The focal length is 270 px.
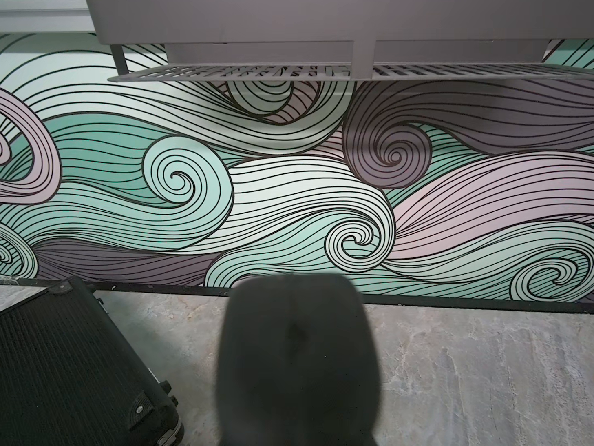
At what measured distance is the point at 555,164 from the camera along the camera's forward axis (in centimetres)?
38.6

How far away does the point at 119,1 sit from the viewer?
18.1 cm

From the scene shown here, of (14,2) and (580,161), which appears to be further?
(580,161)

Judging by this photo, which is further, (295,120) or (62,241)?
(62,241)

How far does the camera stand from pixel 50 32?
0.992 ft

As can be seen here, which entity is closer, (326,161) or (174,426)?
(174,426)

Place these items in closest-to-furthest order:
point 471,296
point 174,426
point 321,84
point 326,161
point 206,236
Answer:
point 174,426, point 321,84, point 326,161, point 206,236, point 471,296

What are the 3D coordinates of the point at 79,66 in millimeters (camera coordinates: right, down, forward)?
(-290, -194, 356)

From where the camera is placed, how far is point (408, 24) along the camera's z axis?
0.592 ft

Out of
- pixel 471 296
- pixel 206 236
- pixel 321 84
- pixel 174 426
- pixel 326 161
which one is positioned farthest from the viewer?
pixel 471 296

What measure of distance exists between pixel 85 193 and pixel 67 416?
311 mm

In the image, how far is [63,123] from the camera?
393 millimetres

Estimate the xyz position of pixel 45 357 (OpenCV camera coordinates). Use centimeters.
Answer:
(-29.6, 14.8, 31.9)

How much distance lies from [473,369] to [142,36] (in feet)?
1.652

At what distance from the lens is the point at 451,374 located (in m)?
0.375

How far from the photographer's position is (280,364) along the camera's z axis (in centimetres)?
11.7

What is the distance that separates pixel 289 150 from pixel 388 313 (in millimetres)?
291

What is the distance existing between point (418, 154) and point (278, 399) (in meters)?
0.388

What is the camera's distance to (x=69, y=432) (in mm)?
260

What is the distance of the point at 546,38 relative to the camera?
0.594 feet

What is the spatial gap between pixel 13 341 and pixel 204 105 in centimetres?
36.6

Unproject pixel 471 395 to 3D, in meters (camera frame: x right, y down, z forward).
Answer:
(0.218, 0.202, 0.353)

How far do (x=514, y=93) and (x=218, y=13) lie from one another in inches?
14.25
